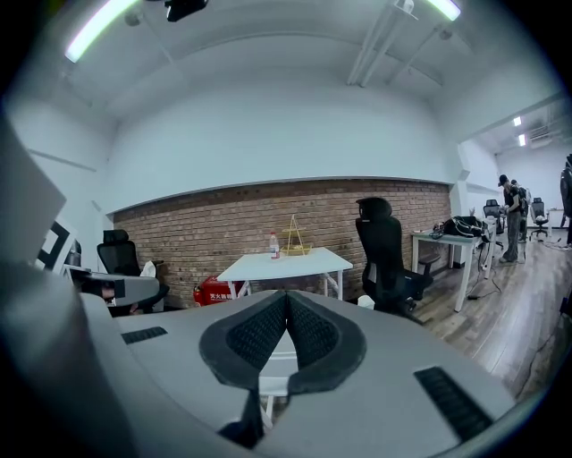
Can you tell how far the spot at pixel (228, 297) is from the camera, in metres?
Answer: 1.101 metres
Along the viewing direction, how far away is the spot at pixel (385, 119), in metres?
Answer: 1.215 metres
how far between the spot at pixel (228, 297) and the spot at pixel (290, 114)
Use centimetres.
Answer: 190.0 centimetres
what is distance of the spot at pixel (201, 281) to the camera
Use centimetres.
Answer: 128.6 centimetres
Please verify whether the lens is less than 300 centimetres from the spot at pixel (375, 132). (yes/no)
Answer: Yes
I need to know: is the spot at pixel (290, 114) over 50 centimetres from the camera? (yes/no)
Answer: Yes
